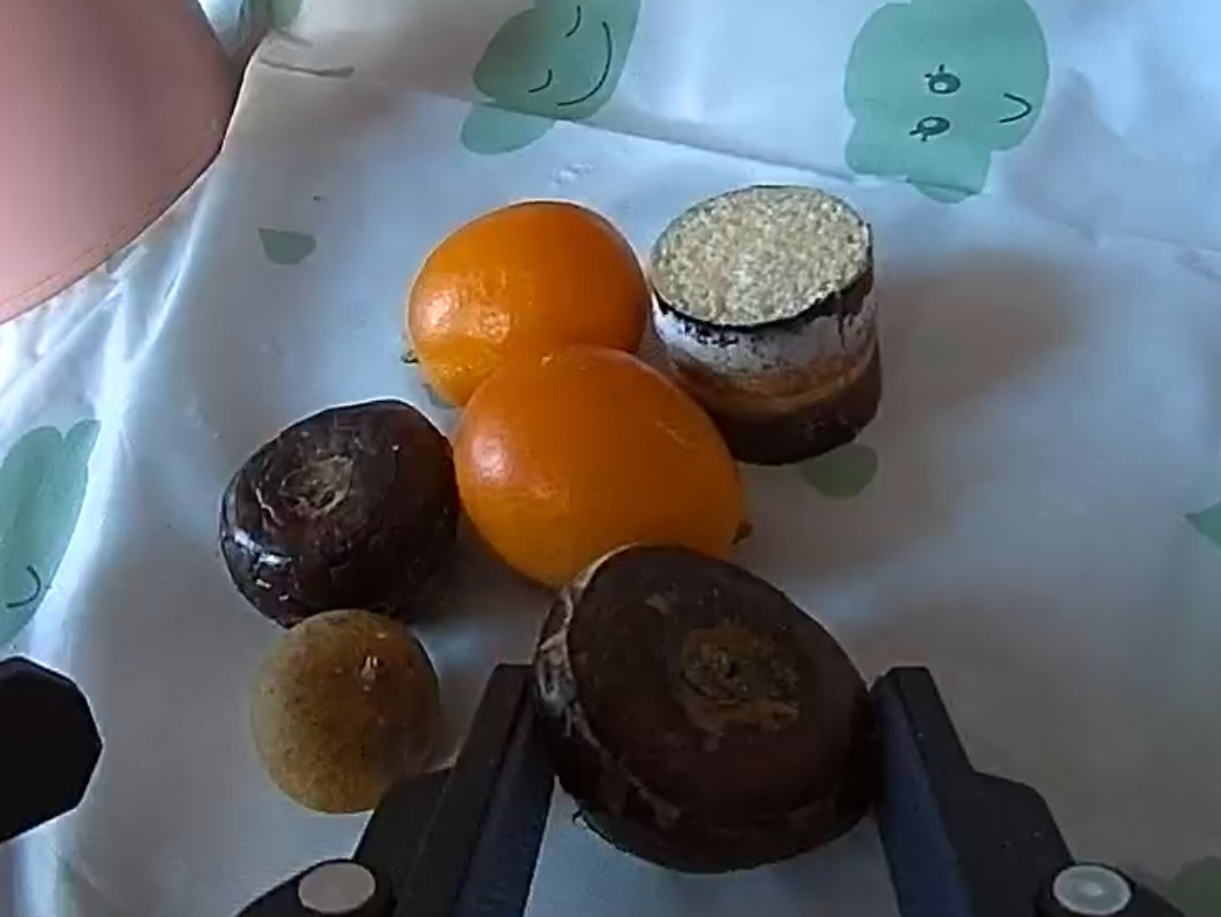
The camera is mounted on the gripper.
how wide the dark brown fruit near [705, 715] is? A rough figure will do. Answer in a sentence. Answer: To grasp the dark brown fruit near [705, 715], the gripper must open about 35 millimeters.
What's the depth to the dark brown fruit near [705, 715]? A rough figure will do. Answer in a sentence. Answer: The photo places the dark brown fruit near [705, 715] at a depth of 105 millimeters.
